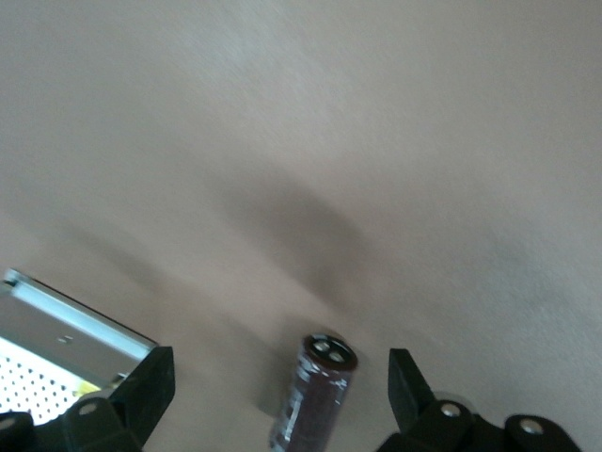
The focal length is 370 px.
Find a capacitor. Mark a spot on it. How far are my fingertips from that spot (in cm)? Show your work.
Where the fingertips would meet: pixel (281, 368), depth ≈ 16.4 cm
Capacitor: pixel (314, 392), depth ≈ 17.2 cm
Forward = object depth - fingertip depth = 17.2 - 16.4 = 0.8 cm
Right of the fingertips ≈ 1.5 cm
Down from the fingertips ≈ 1.5 cm
Distance = √(forward² + right² + down²) = √(0.8² + 1.5² + 1.5²) = 2.3 cm
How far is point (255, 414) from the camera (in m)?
0.209
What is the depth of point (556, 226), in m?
0.169
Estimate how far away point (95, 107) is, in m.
0.184
